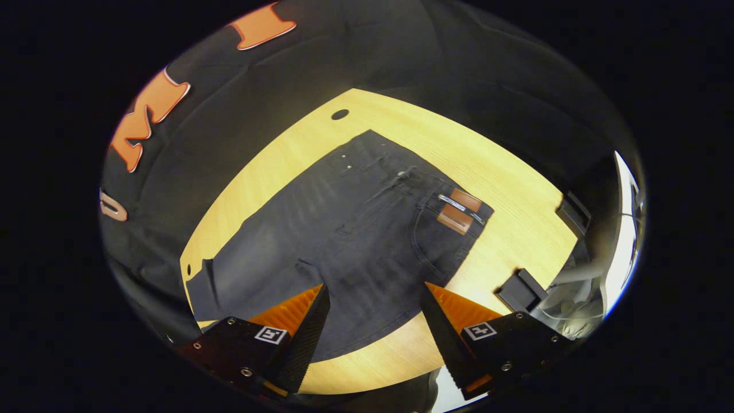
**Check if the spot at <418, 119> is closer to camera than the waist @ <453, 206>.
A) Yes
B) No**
B)

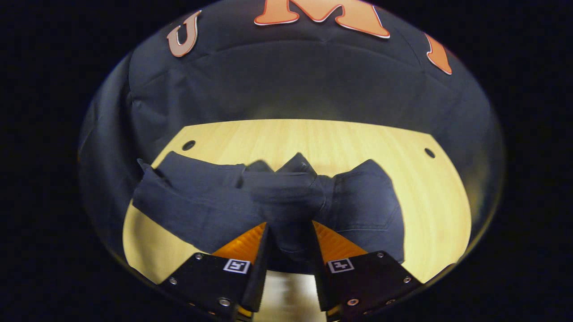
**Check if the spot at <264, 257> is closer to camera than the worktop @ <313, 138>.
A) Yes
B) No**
A)

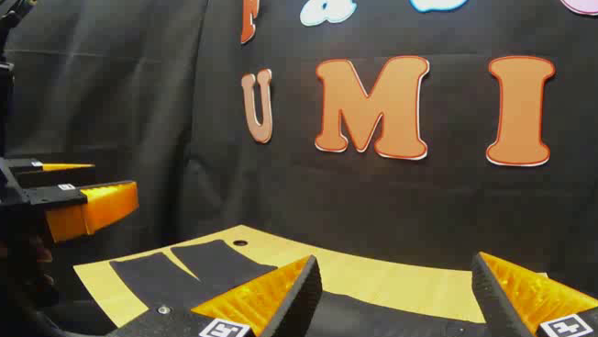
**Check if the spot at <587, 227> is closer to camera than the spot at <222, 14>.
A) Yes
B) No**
A)

